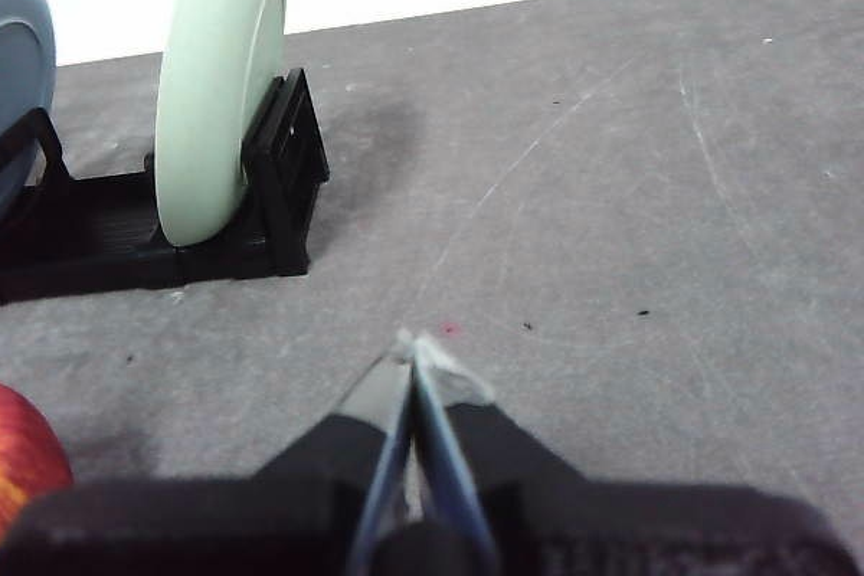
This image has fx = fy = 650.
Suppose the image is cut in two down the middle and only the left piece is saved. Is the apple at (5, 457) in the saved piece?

yes

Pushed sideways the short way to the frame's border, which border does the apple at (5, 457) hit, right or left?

left

